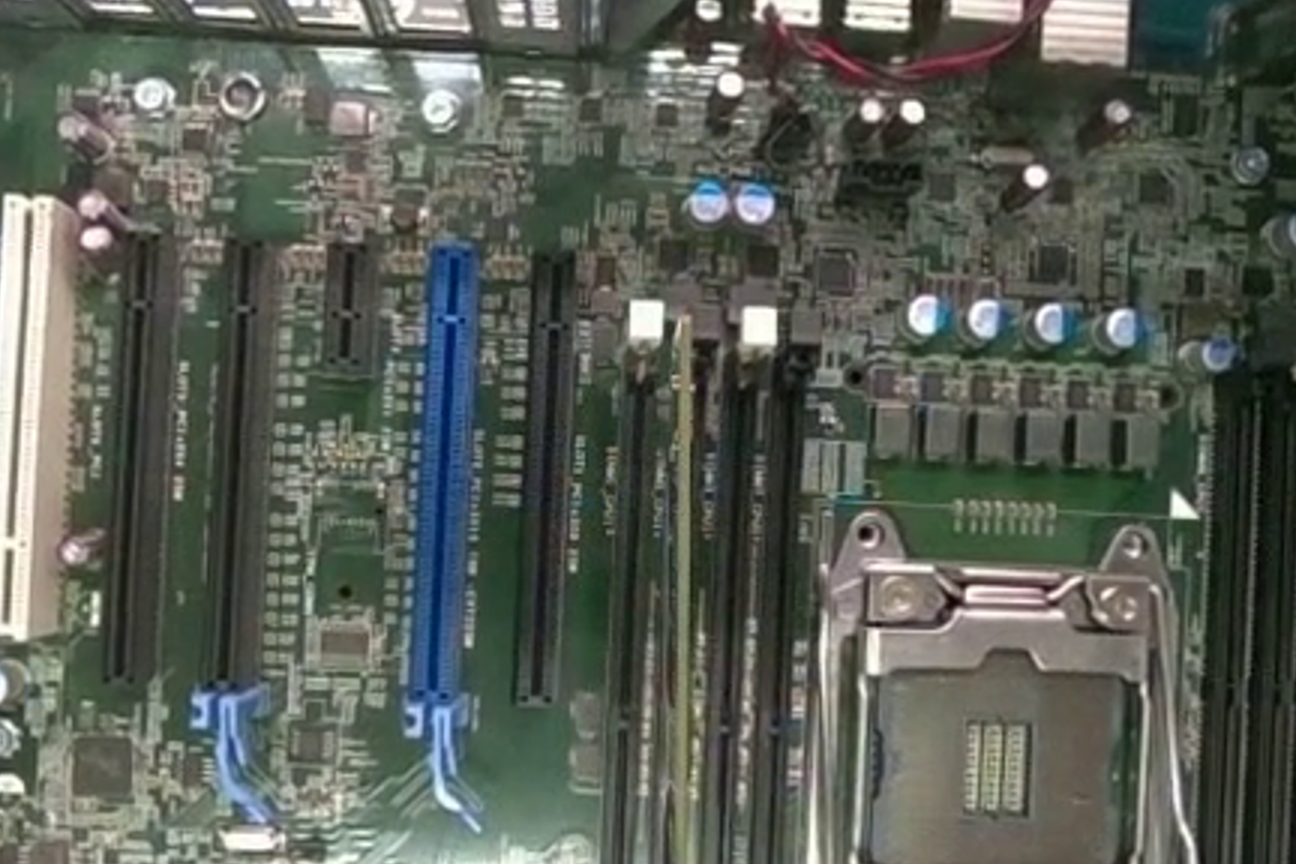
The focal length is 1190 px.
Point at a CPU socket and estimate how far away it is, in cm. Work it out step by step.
Location: (1000, 829)
Edges: (807, 752), (1179, 774)
Size in pixels = sqrt((1179 - 807)**2 + (774 - 752)**2) = 373 px
True size ~ 7.8 cm
Distance from the camera = focal length * true size / size in pixels = 1190 * 7.8 / 373 = 24.9 cm
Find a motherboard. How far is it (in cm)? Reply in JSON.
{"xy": [466, 496], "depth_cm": 24.0}
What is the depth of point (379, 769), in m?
0.240
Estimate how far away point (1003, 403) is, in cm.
24.5
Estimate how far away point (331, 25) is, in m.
0.236
